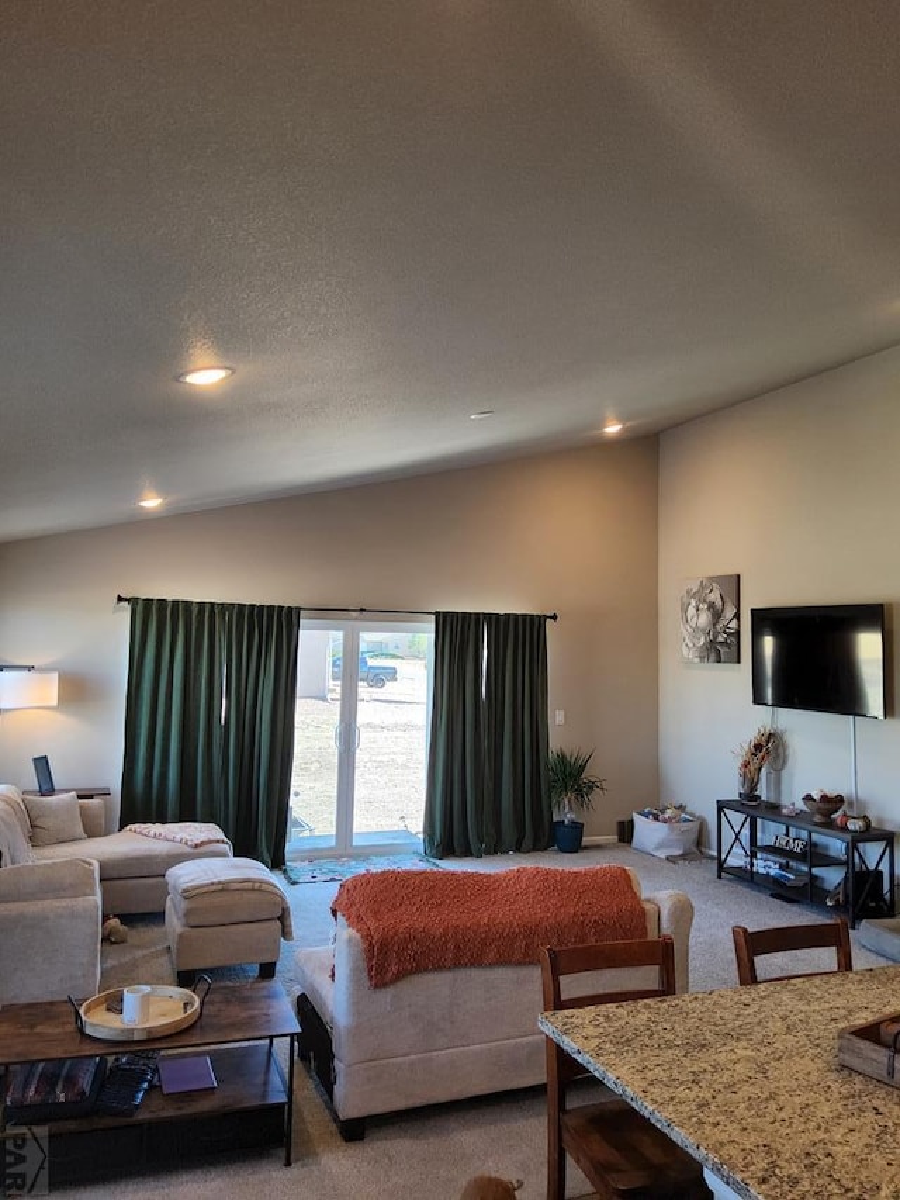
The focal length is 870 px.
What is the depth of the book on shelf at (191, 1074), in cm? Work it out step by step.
Endpoints: (158, 1074), (215, 1074)
Real size ≈ 19.5 cm
Size in pixels = 215 - 158 = 57 px
Distance from the camera = focal length · real size / size in pixels = 870 · 19.5 / 57 = 297.6 cm
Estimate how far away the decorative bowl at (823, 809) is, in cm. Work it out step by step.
Endpoints: (802, 803), (845, 803)
Real size ≈ 29.0 cm
Size in pixels = 845 - 802 = 43 px
Distance from the camera = focal length · real size / size in pixels = 870 · 29.0 / 43 = 586.7 cm
